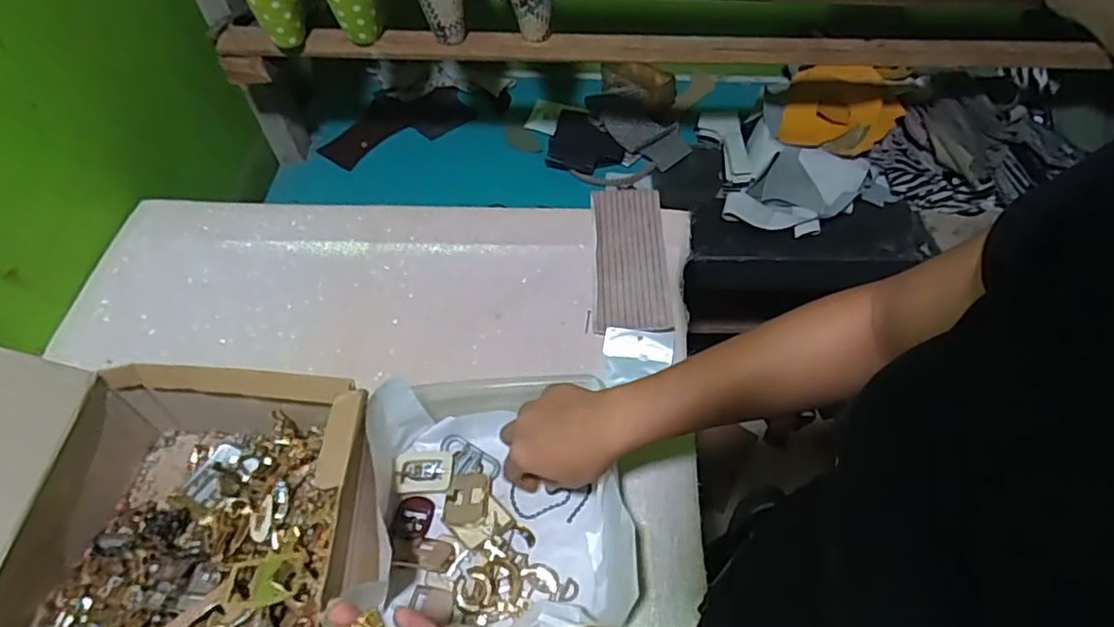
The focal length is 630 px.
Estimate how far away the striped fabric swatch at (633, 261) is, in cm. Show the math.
Edge pixels: (632, 188), (633, 329)
Physical size ≈ 15.5 cm
Size in pixels = √((633 − 632)² + (329 − 188)²) = 141 px
Distance from the camera = focal length × physical size / size in pixels = 630 × 15.5 / 141 = 69.3 cm
